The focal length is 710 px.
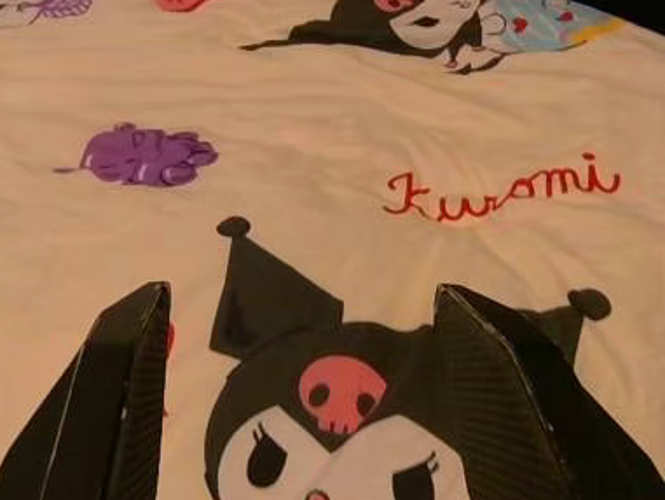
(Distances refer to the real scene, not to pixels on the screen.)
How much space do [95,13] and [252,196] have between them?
38.4 centimetres

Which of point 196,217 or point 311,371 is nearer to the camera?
point 311,371

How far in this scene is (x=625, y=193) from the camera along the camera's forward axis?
0.432m

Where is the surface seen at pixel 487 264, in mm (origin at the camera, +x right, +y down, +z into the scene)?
(83, 8, 398)

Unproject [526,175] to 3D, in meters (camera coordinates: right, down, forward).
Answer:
(0.119, -0.047, 0.456)

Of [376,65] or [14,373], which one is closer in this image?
[14,373]

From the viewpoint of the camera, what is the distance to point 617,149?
0.461m

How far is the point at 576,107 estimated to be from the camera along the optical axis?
0.499 metres

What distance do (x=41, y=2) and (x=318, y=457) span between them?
0.637m

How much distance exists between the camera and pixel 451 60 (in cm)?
57.7

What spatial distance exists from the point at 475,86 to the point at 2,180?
356mm

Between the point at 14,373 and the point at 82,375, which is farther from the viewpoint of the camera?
the point at 14,373

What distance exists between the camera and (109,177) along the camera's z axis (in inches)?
19.21

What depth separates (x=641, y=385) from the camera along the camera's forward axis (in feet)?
1.154

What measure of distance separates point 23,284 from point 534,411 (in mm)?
366

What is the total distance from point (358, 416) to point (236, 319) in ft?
0.264

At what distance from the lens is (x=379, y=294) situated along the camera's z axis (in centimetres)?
38.0

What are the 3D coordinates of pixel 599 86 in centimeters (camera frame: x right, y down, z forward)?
(18.5, -11.4, 51.2)

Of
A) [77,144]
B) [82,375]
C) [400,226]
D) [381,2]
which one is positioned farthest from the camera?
[381,2]

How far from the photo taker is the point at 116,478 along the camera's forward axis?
72 millimetres

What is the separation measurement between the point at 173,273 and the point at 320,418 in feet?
0.398

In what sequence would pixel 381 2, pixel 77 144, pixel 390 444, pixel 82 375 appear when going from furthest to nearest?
pixel 381 2
pixel 77 144
pixel 390 444
pixel 82 375

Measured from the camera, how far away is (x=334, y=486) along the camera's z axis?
1.011ft
